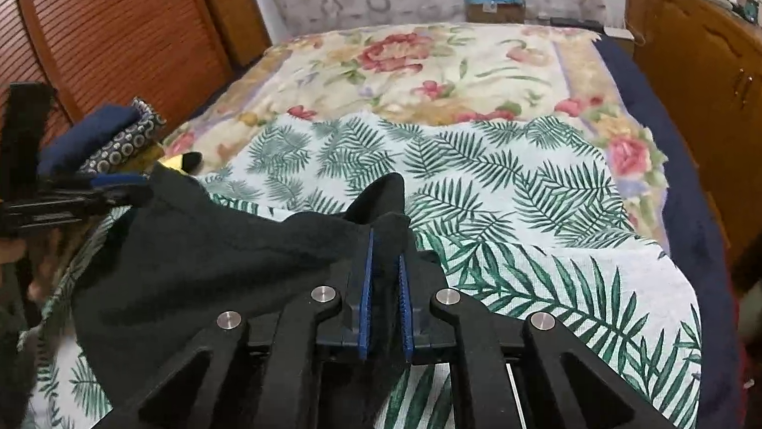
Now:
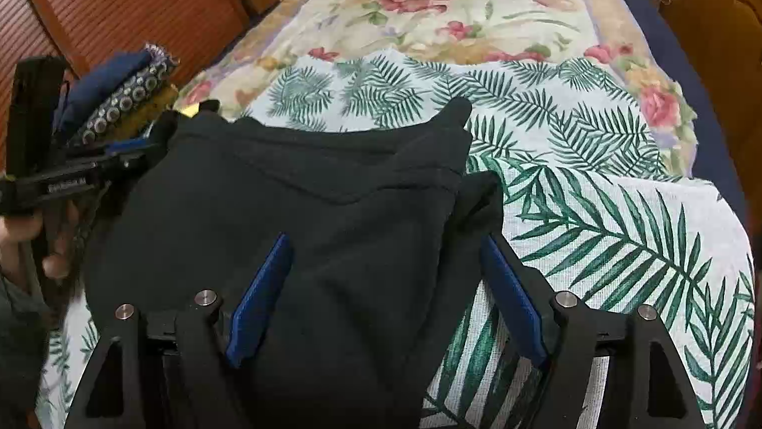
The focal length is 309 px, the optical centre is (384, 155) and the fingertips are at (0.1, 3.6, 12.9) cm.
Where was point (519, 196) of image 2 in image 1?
[457, 269]
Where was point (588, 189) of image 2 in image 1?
[521, 261]
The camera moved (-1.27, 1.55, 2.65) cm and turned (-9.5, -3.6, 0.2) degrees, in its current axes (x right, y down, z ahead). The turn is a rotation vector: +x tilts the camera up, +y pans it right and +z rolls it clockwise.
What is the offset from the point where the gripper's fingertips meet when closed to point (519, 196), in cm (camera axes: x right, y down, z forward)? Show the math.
In image 1: (457, 269)
Lens distortion: too large to triangulate
Depth by eye ≈ 12.7 cm
Right of the camera ≈ 6.0 cm
Down from the camera ≈ 1.8 cm
Offset = (right, down, depth) - fingertips = (6.0, 1.8, 12.7) - (0.1, 3.6, 12.9) = (5.9, -1.8, -0.2) cm
Between the fingers? no
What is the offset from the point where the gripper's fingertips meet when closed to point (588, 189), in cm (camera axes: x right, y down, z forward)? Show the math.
In image 1: (521, 261)
Lens distortion: too large to triangulate
Depth by eye ≈ 11.8 cm
Right of the camera ≈ 9.3 cm
Down from the camera ≈ 1.6 cm
Offset = (right, down, depth) - fingertips = (9.3, 1.6, 11.8) - (0.1, 3.6, 12.9) = (9.2, -2.0, -1.1) cm
Between the fingers? no
